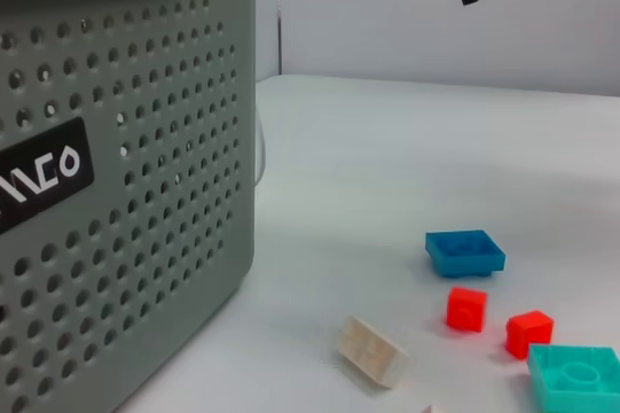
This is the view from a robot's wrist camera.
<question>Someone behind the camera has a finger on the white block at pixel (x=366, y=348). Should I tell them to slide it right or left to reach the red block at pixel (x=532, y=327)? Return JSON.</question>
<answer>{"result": "right"}</answer>
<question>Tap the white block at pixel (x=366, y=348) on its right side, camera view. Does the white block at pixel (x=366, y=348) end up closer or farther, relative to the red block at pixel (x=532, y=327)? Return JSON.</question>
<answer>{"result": "farther"}</answer>
